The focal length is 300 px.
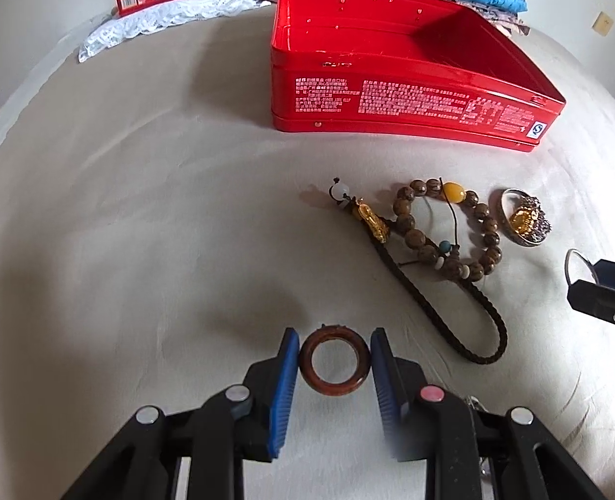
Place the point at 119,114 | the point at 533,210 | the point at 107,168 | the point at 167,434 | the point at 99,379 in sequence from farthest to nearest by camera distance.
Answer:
the point at 119,114
the point at 107,168
the point at 533,210
the point at 99,379
the point at 167,434

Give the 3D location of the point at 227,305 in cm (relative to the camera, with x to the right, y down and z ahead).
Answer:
(-4.2, 2.8, 15.3)

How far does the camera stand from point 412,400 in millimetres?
73

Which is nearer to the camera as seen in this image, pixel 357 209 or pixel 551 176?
pixel 357 209

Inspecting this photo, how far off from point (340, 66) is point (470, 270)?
5.72 inches

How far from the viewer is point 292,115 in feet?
0.65

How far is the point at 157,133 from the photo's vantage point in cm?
21.3

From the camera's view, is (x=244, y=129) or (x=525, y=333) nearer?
(x=525, y=333)

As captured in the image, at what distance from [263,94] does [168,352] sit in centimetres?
21.0

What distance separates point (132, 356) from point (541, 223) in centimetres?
27.9

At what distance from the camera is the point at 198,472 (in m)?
0.05

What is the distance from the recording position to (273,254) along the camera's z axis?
0.546ft

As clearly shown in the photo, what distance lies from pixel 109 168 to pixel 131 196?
0.154 feet

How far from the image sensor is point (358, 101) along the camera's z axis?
0.19m

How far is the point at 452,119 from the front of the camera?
0.20 metres

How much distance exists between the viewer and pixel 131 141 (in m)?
0.21

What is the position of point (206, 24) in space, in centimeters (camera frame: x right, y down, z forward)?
(-15.0, -31.8, 32.2)

